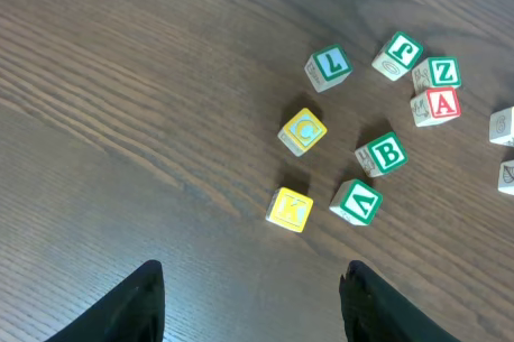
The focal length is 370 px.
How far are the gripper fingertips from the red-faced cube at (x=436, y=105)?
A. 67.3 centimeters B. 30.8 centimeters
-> B
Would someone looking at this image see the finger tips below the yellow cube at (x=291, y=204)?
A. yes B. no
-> A
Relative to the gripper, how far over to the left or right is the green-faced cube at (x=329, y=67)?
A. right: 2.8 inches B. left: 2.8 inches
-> A
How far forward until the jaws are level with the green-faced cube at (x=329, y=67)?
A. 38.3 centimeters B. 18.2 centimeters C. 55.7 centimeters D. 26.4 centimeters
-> D
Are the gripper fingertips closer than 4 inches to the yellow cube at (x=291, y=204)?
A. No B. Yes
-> A
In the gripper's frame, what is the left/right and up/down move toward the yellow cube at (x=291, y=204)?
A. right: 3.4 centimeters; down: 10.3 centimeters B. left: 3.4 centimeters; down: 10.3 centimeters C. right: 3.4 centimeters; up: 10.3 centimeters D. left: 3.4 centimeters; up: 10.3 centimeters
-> A
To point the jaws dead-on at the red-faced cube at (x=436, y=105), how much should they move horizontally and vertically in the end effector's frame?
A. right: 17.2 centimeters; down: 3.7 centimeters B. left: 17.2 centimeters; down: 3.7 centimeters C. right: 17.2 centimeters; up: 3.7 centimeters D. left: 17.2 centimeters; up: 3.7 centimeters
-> A
